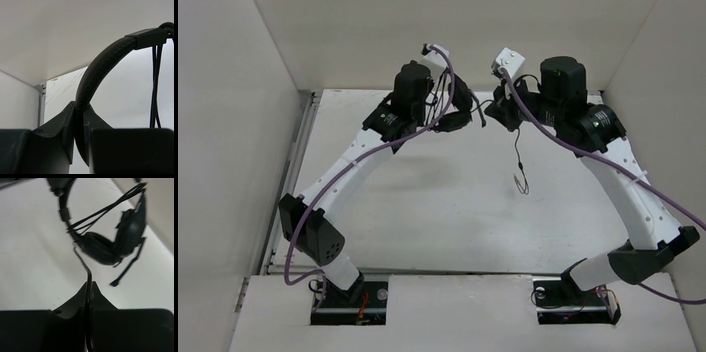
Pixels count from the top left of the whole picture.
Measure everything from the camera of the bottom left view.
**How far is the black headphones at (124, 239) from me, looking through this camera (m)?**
0.258

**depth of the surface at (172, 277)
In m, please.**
0.558

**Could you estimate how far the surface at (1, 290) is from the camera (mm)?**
509

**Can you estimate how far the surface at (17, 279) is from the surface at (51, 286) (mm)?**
124

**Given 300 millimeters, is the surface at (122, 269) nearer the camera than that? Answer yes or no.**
no

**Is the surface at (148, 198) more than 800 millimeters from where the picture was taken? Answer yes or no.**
no

